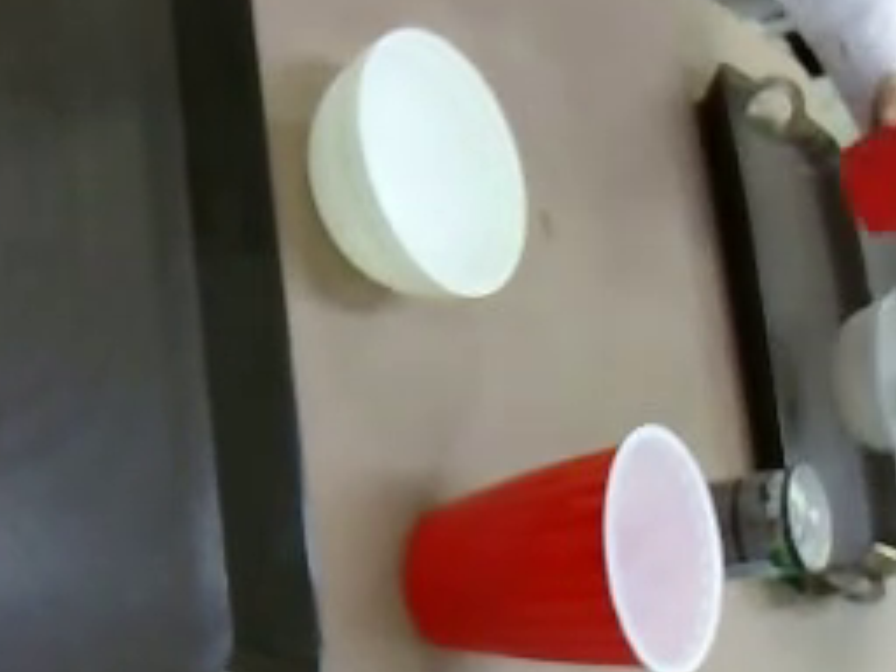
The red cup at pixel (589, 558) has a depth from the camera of 17.8 in.
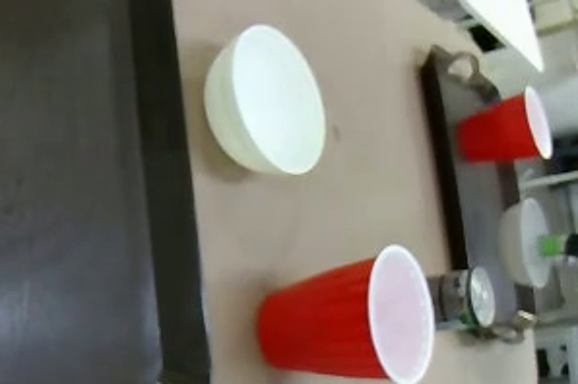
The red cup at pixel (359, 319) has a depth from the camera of 17.8 in.
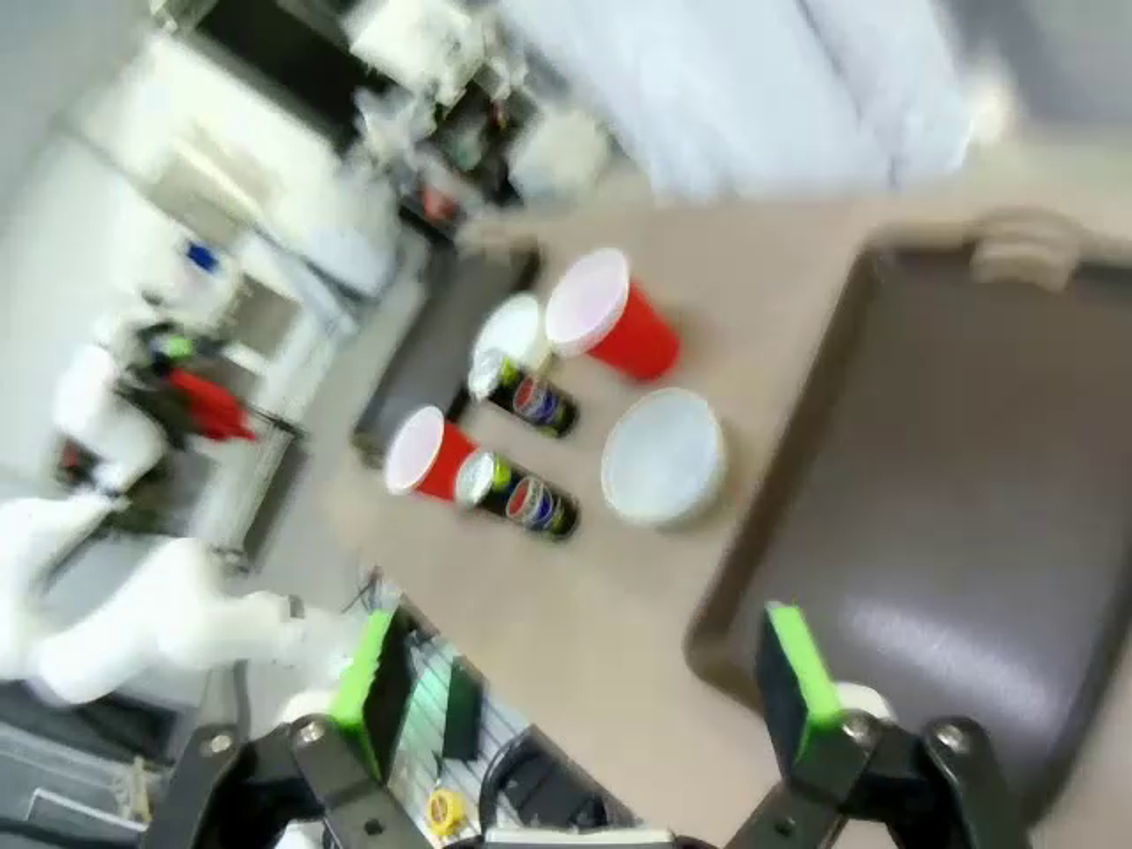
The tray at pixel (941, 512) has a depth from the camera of 14.6 in.
